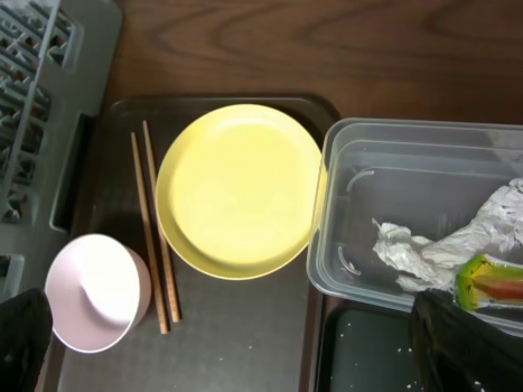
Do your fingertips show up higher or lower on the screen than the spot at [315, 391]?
Higher
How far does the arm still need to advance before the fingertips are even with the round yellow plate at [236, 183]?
295 mm
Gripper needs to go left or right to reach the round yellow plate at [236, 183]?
Right
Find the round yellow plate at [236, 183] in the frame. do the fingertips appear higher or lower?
Lower
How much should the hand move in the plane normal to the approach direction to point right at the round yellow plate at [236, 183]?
11 mm right; 89 mm down
